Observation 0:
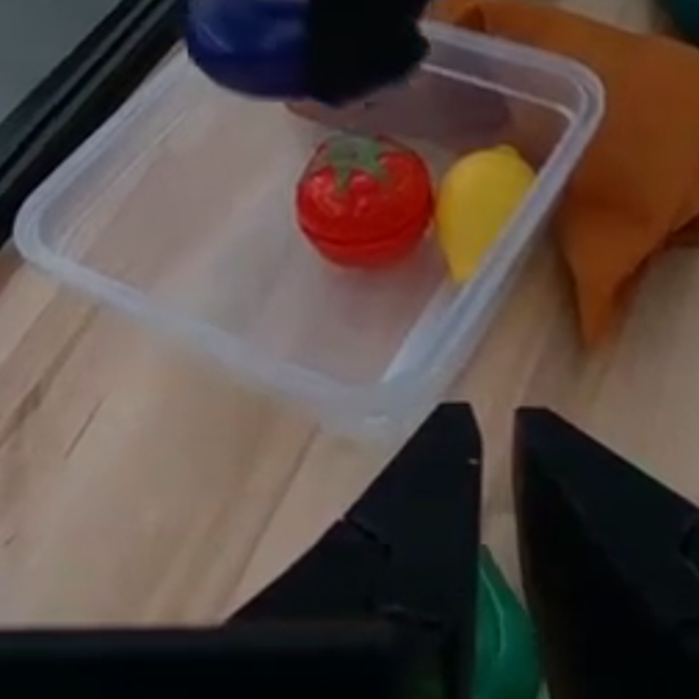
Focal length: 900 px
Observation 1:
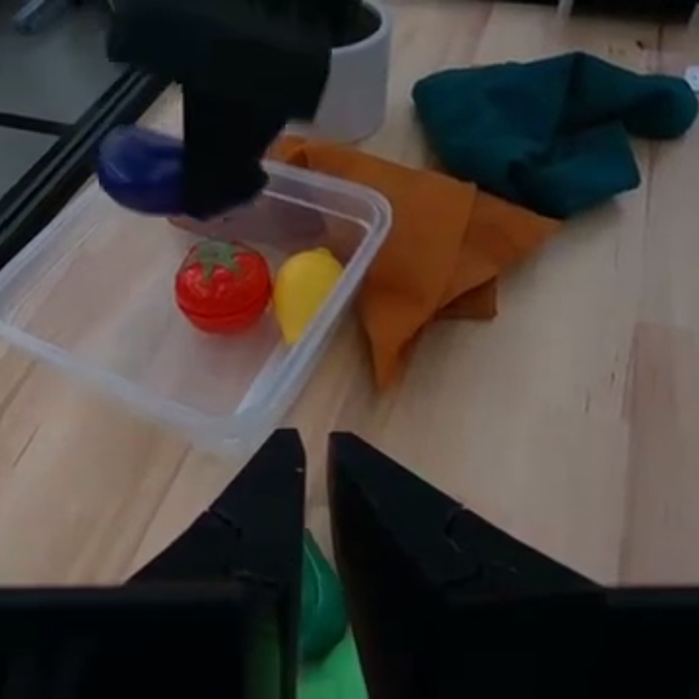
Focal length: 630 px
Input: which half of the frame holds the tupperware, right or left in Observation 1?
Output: Left.
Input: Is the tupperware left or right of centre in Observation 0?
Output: Left.
